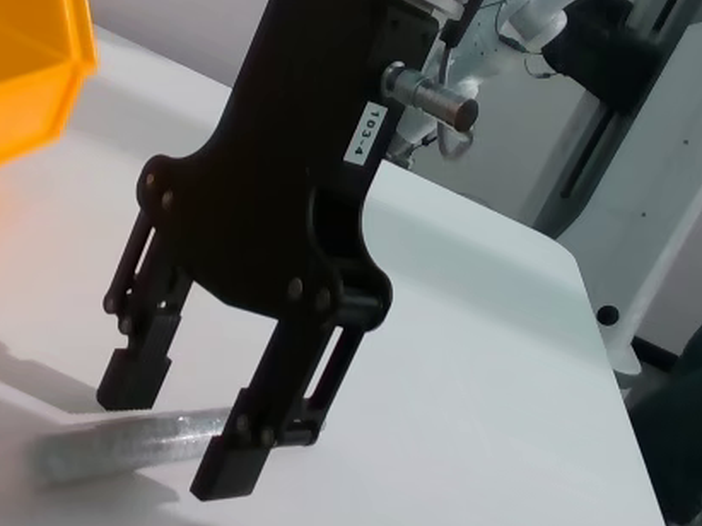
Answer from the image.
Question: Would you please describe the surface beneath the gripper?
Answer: It is a smooth, plain white tabletop.

Question: Hey, which is nearer the camera, the spot at 123,448 or the point at 675,444? Tell me briefly.
Answer: Closer: the spot at 123,448

Question: For this image, determine the depth of the point at 260,139. (in mm) Tell me briefly.
Answer: It's about 268 mm away.

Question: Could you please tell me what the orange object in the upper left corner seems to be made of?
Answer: It seems to be made of plastic.

Question: Nearer to camera: the point at 446,291, or the point at 7,19? Tell me briefly.
Answer: That would be the point at 7,19.

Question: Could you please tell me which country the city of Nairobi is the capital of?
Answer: Kenya

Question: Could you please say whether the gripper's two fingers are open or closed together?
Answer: Open, spread apart

